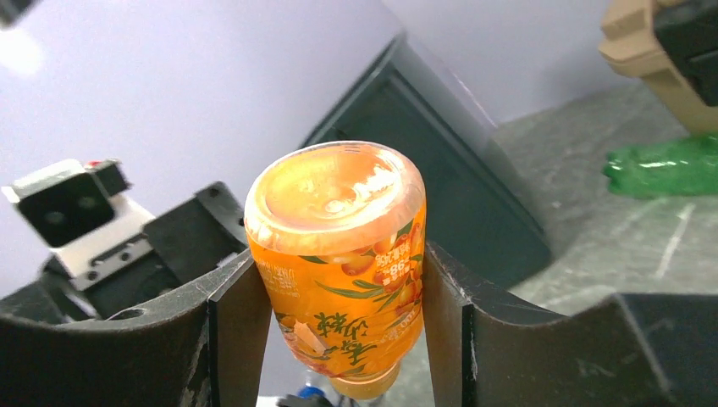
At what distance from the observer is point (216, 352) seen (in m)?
0.081

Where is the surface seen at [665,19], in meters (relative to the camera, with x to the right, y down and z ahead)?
(0.254, -0.154, 0.309)

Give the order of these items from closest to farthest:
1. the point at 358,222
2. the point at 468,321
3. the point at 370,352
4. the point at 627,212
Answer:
the point at 468,321
the point at 358,222
the point at 370,352
the point at 627,212

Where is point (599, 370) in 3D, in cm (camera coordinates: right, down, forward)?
(2.5, 1.8, 3.8)

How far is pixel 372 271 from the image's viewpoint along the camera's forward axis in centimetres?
10.9

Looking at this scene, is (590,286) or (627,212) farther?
(627,212)

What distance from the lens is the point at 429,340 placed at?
120 mm

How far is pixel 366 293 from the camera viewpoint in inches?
4.41

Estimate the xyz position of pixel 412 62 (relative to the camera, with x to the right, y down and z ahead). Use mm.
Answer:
(60, -178, 468)

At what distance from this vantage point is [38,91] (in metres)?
0.647

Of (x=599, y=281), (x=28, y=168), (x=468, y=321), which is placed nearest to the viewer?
(x=468, y=321)

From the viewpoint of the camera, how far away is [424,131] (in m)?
0.407

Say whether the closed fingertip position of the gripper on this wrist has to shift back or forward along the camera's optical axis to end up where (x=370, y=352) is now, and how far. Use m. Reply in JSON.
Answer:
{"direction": "back", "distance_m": 0.022}

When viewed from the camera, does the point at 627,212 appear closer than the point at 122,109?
Yes

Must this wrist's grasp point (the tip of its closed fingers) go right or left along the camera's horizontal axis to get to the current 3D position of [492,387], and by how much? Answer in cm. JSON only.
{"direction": "right", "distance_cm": 2.8}

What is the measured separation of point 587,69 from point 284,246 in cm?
75.4

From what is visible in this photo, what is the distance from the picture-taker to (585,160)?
0.585 metres

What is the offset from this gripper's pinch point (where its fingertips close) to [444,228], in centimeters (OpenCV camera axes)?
(10.8, 1.6, 32.6)

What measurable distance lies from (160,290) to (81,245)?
56 mm

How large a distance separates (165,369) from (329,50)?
0.830 meters

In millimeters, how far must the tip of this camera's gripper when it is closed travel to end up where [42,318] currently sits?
177

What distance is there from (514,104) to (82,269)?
0.865 meters

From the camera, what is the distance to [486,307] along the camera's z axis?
0.077 metres

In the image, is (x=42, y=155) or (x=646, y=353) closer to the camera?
(x=646, y=353)

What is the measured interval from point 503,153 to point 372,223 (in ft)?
2.562

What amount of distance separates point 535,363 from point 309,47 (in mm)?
837

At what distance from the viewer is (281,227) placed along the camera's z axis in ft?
0.349
